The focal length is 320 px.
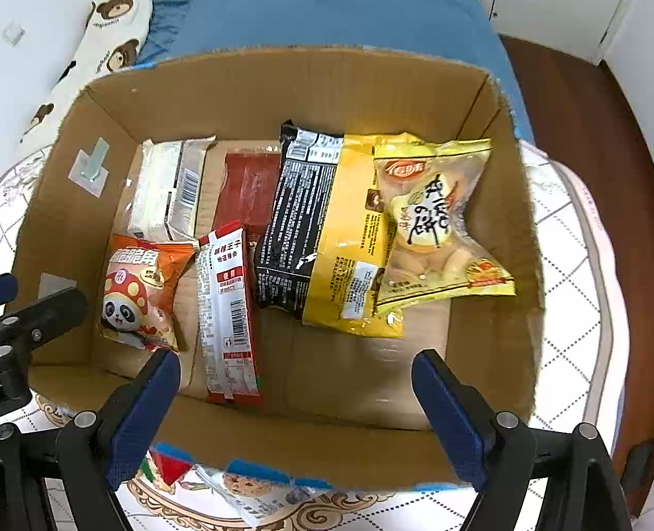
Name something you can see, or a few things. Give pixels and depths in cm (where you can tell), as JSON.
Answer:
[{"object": "yellow bun pack", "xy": [433, 218], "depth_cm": 20.5}, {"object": "black-yellow pack", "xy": [323, 229], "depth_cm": 24.7}, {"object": "open cardboard box", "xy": [52, 218], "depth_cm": 20.9}, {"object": "red-white strip pack", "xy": [227, 312], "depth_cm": 25.3}, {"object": "wooden floor", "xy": [610, 172]}, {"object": "orange panda pack", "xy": [138, 291], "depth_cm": 24.0}]

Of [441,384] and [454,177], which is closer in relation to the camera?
[441,384]

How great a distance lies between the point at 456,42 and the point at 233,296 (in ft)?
2.816

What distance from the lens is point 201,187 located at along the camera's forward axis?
29.1 cm

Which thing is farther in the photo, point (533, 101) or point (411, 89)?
point (533, 101)

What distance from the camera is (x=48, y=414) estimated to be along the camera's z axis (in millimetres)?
228

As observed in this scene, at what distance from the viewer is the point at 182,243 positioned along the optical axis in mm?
270

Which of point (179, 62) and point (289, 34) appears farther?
point (289, 34)

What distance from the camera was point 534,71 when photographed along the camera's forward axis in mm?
1352

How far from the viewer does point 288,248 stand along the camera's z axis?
0.816 ft

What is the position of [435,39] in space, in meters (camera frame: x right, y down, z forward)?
(0.305, -0.591, 0.679)

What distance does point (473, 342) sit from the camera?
0.712 ft

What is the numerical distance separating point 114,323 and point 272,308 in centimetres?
14.4

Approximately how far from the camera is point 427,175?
22.5 centimetres

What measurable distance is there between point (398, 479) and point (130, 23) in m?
1.456

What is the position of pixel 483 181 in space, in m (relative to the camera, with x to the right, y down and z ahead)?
(0.120, -0.062, 0.221)

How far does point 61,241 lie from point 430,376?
0.303 m

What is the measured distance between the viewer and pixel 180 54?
774mm
